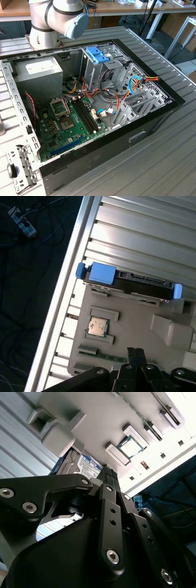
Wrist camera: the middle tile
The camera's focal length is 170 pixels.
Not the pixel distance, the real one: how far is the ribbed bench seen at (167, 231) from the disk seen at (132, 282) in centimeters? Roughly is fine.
Best guess: 21 centimeters.
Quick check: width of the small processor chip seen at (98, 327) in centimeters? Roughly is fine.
4 centimeters wide.
